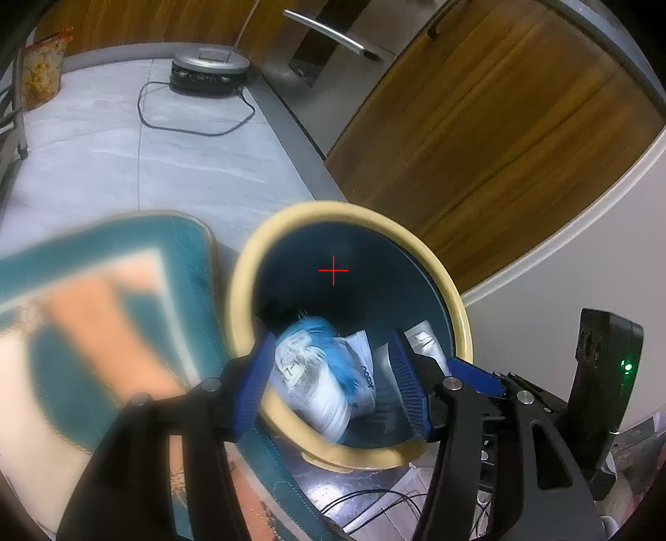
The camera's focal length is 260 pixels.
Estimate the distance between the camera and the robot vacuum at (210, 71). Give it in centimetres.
63.3 cm
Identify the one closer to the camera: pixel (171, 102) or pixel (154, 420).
Pixel (154, 420)
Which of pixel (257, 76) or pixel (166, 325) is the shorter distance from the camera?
Pixel (166, 325)
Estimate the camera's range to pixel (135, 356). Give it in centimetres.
12.9 cm
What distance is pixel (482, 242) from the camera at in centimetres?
35.8 cm
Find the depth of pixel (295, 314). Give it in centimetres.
38.2 cm
